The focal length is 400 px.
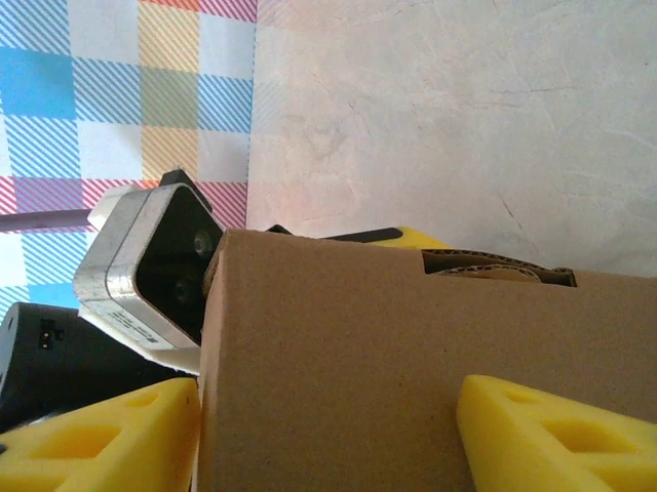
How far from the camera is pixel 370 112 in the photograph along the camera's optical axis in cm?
32.4

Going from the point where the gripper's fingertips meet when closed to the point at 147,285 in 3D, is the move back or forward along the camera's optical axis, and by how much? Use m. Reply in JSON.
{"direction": "forward", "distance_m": 0.017}

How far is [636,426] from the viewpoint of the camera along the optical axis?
2.62 inches

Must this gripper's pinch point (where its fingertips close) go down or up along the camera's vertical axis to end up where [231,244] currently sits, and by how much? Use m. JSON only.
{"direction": "up", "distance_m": 0.036}

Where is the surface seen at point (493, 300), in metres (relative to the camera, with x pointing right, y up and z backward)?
(0.047, -0.015, -0.111)

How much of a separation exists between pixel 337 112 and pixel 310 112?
63mm

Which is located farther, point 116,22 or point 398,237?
point 116,22

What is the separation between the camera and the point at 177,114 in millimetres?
649

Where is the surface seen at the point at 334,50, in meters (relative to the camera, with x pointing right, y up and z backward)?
(0.010, 0.184, -0.375)

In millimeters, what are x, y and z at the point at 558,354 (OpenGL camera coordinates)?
(64, -29, -108)

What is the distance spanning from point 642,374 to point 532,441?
7.6cm

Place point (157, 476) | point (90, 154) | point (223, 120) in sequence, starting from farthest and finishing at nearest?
point (223, 120) → point (90, 154) → point (157, 476)

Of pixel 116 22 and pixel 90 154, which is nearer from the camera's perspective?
pixel 116 22

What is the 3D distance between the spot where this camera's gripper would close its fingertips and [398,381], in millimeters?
16

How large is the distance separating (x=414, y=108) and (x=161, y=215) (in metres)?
0.207

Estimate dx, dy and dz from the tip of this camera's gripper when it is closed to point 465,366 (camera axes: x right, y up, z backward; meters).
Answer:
(0.034, 0.005, -0.007)

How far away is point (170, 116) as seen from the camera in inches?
25.44

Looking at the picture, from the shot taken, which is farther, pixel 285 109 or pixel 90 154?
pixel 90 154

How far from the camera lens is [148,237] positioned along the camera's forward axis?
0.114 meters

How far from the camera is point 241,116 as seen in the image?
0.691 metres

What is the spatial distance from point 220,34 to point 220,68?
0.050m

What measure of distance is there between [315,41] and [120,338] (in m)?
0.374

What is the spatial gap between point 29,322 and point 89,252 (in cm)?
7.6

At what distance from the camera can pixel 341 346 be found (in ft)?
0.306

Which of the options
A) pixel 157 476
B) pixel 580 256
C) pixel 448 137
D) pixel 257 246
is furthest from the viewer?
pixel 448 137

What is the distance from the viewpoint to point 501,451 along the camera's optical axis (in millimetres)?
74

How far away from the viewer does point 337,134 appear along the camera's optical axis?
376mm
